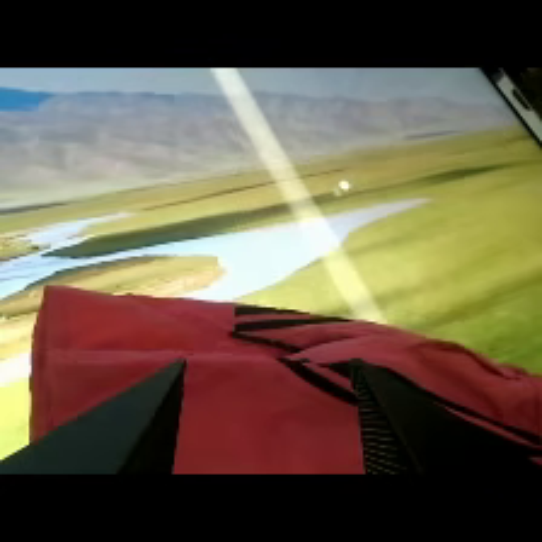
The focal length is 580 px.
Tell me the distance between the camera and pixel (42, 173). Measure in cm. No need to be exact. Just the number.
57
Between pixel (509, 318) and pixel (460, 90), how far is it, in cm? No need to be exact. Just the number.
43
Now find how far pixel (412, 277) is from pixel (119, 114). Measure in cm. No need to be exact. Just the number.
38
pixel (509, 318) vs pixel (460, 90), which is further away
pixel (460, 90)
